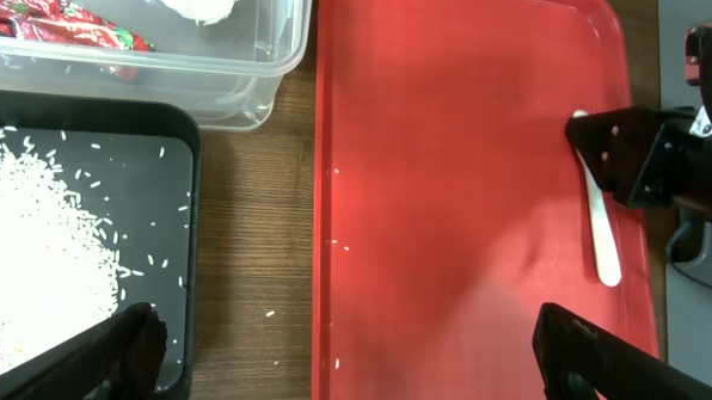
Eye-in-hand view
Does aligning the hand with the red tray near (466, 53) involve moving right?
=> yes
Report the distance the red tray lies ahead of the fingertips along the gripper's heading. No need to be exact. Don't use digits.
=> two hundred eighty-five millimetres
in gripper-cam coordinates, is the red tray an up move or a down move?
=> up
